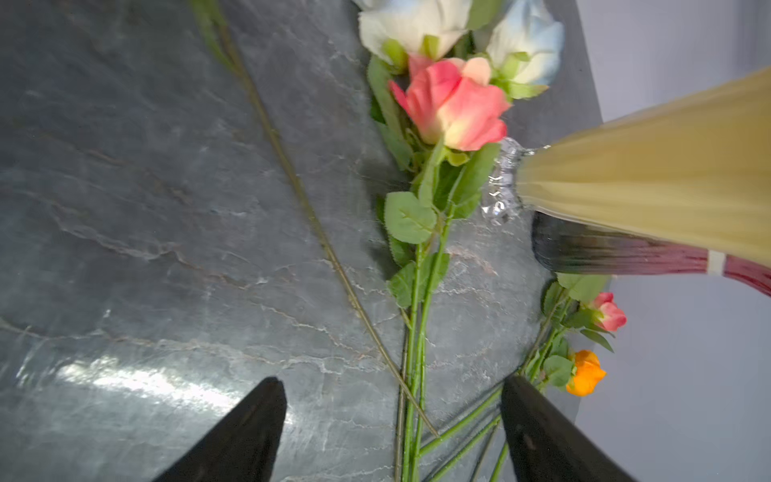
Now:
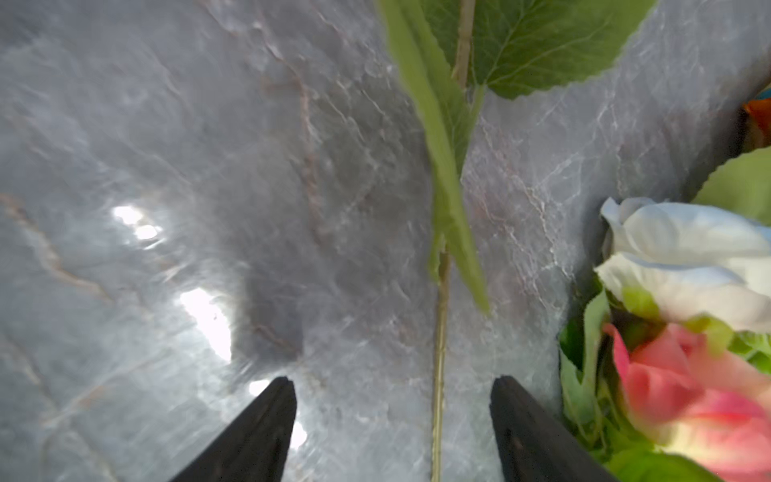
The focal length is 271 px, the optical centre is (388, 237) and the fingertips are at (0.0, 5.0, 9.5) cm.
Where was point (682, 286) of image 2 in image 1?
[403, 17]
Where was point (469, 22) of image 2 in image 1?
out of view
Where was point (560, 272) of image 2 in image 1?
[346, 60]
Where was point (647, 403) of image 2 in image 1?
[422, 114]
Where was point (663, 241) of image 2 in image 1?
out of view
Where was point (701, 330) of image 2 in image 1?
[428, 49]
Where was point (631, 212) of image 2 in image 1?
out of view
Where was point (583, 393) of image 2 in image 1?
[396, 140]
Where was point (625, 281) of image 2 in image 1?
[381, 41]
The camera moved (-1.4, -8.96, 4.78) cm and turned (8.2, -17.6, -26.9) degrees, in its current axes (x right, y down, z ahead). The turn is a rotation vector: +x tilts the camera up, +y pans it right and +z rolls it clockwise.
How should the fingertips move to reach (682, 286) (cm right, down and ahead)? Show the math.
Same point in image 1: (403, 17)
Lens distortion: small, but non-square pixels can throw off triangulation
Depth by eye ~ 11.3 cm
Right of the camera = (x - centre x) * depth / focal length = (682 - 388) * 11.3 / 271 = 12.3 cm
Down from the camera = (y - centre y) * depth / focal length = (286 - 237) * 11.3 / 271 = 2.0 cm
From the fingertips = (right, down, depth) - fingertips = (12.3, 2.0, 11.3) - (0.0, 5.0, 9.5) = (12.3, -3.0, 1.8) cm
If I closed now, would that point be between the fingertips? no
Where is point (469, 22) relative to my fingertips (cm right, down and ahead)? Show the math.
Same point in image 1: out of view, so can't triangulate
Depth by eye ~ 9.4 cm
Right of the camera ~ 2.8 cm
Down from the camera ~ -7.0 cm
From the fingertips = (right, down, depth) - fingertips = (2.8, -7.0, 9.4) - (0.0, 5.0, 9.5) = (2.8, -12.0, -0.1) cm
If I closed now, would that point be between the fingertips? no
